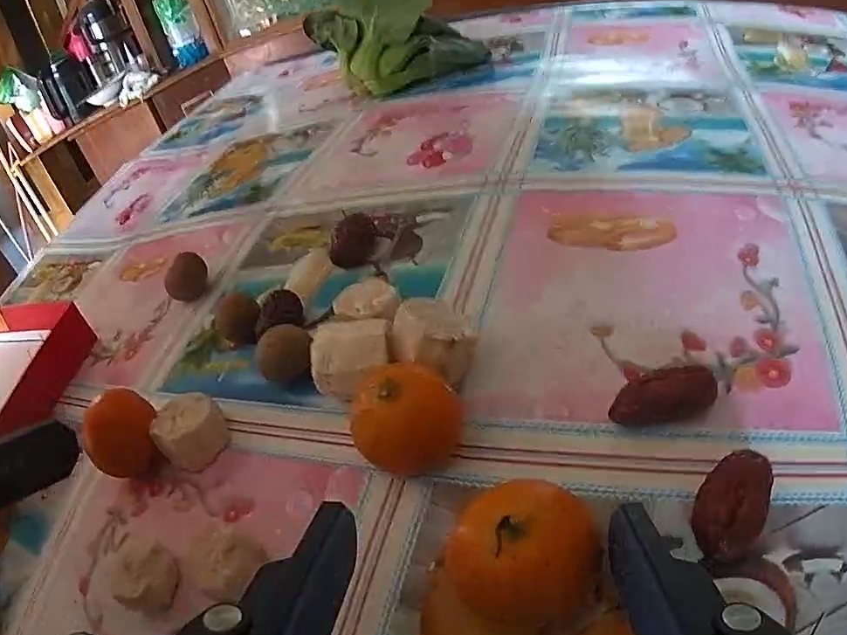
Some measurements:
<question>If the orange at column 408, row 417 is the reference, is the leafy green vegetable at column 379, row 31 closer to the camera or farther away?</question>
<answer>Farther</answer>
<question>In this photo, which way must the leafy green vegetable travel vertically to reach the orange at column 408, row 417: up or down?</question>
<answer>Down</answer>
<question>Quick check: is the orange at column 408, row 417 less than 0.8 inches wide?</question>
<answer>No</answer>
